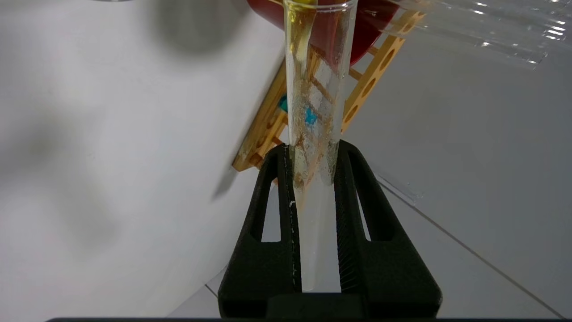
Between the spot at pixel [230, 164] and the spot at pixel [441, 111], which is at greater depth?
spot at pixel [441, 111]
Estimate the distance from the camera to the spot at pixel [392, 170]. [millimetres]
485
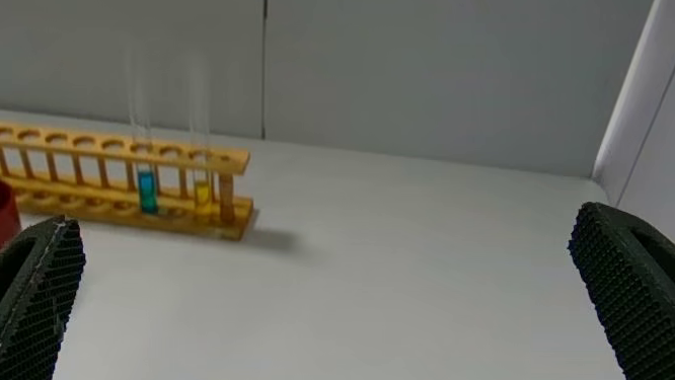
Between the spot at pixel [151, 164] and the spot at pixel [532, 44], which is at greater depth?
spot at pixel [532, 44]
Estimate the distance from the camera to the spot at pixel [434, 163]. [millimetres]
822
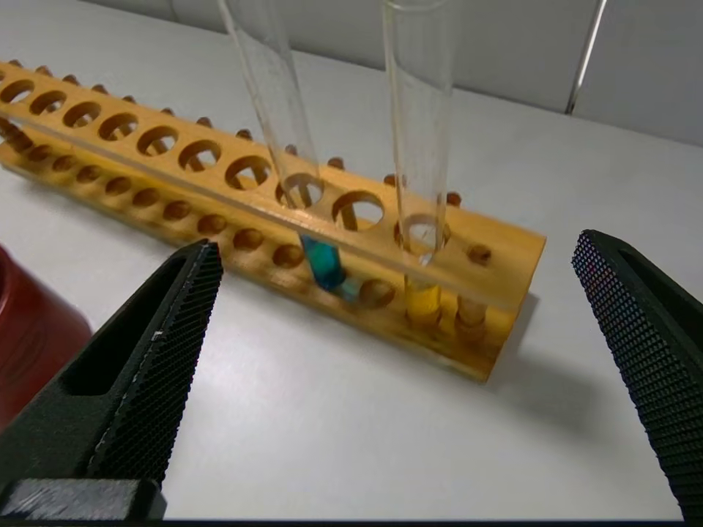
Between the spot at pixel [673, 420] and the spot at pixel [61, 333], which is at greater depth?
spot at pixel [61, 333]
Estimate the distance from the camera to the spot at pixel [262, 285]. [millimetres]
292
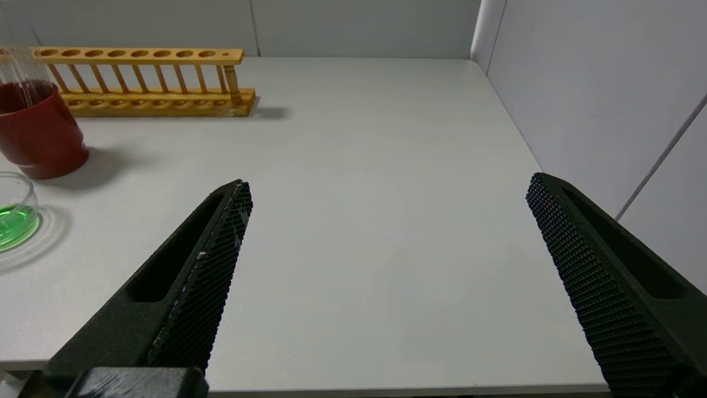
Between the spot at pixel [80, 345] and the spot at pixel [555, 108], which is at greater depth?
spot at pixel [555, 108]
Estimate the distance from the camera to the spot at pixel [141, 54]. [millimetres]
504
